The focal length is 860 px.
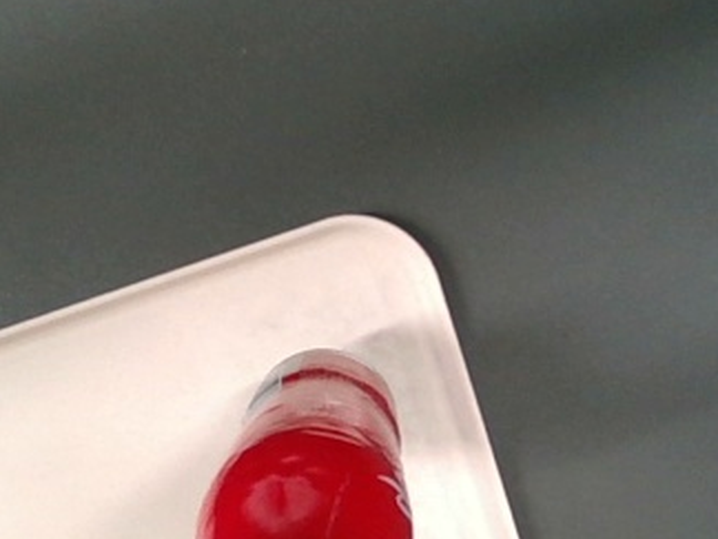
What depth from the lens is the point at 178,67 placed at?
1.107 ft

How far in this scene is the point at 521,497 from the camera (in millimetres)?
343

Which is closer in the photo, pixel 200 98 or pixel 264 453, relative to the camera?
pixel 264 453

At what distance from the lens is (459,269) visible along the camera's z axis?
13.35 inches

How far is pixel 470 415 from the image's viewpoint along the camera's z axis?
0.339 m

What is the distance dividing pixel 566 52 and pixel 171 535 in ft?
0.814

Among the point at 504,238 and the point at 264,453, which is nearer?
the point at 264,453

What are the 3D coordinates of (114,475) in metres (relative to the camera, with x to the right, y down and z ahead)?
(-0.102, 0.086, 0.345)

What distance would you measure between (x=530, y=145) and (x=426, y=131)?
4.0cm

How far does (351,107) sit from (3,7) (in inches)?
5.54

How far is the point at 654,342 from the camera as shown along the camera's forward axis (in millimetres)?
339

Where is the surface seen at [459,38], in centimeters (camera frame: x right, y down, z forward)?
(3.8, -8.6, 33.5)

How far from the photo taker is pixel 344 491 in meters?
0.182

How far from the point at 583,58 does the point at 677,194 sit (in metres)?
0.063

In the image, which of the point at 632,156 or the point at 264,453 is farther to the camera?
the point at 632,156

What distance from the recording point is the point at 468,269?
33.9 centimetres

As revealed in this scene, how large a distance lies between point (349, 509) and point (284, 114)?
195 mm

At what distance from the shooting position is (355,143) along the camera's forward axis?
33.7 centimetres

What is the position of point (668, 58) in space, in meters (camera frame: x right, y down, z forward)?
(0.116, -0.078, 0.334)

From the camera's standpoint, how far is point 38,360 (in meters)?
0.344

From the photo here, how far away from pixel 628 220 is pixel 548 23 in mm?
80
